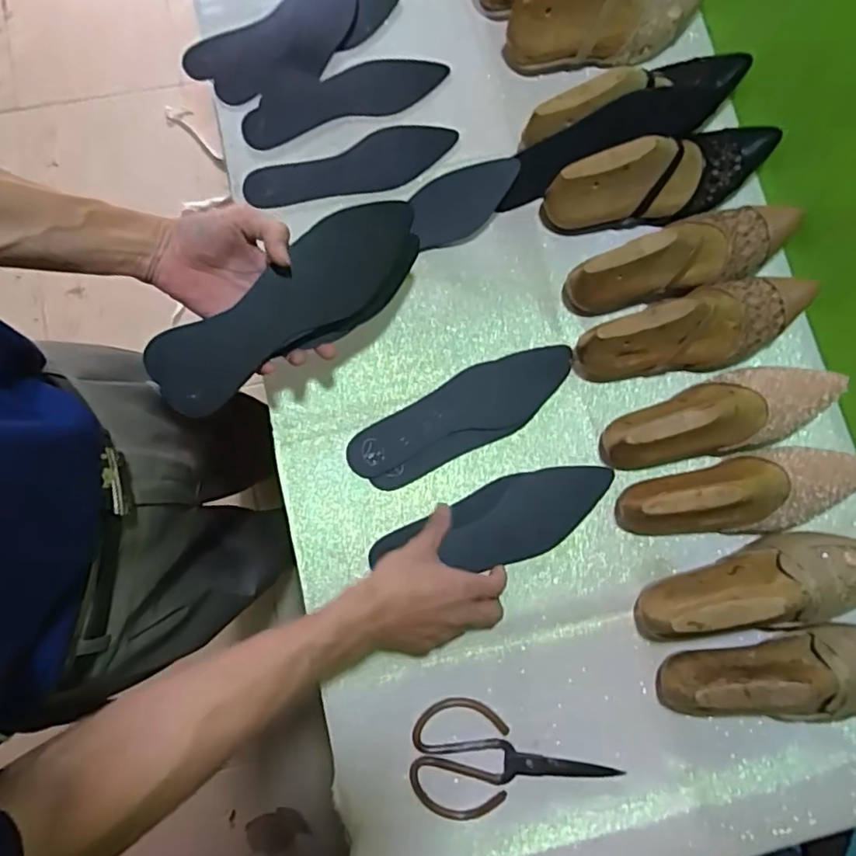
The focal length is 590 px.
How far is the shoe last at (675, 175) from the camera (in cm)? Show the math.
Edges: (544, 193), (758, 167)
True span ≈ 23.2 cm
Apparent span = √((758 − 544)² + (193 − 167)²) = 216 px
Depth = focal length × true span / apparent span = 590 × 23.2 / 216 = 63.4 cm
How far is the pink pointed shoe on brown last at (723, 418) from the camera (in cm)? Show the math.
Edges: (600, 436), (846, 389)
True span ≈ 25.1 cm
Apparent span = √((846 − 600)² + (436 − 389)²) = 250 px
Depth = focal length × true span / apparent span = 590 × 25.1 / 250 = 59.2 cm
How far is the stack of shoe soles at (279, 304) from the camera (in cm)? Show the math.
Edges: (160, 395), (412, 217)
True span ≈ 28.3 cm
Apparent span = √((412 − 160)² + (395 − 217)²) = 309 px
Depth = focal length × true span / apparent span = 590 × 28.3 / 309 = 54.0 cm
